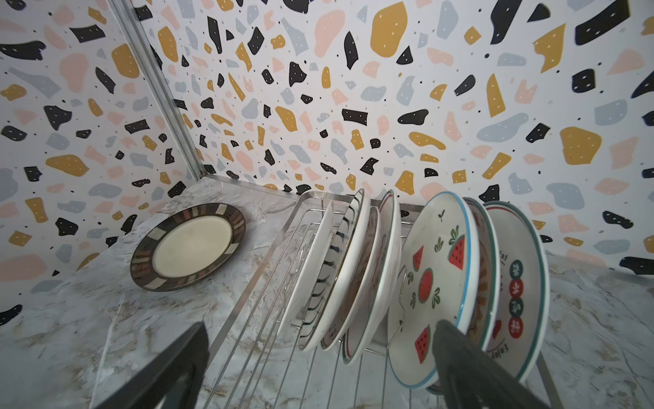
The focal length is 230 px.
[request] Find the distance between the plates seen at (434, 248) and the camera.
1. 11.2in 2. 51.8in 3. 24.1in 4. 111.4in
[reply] 1.
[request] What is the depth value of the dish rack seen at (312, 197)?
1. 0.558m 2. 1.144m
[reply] 1.
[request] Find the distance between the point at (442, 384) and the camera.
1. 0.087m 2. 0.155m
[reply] 1.
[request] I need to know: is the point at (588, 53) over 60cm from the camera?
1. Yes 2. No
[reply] 2.
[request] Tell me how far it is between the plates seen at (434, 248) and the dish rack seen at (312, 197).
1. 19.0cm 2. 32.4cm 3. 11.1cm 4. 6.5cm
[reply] 2.
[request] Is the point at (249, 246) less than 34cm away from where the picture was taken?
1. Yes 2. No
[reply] 2.
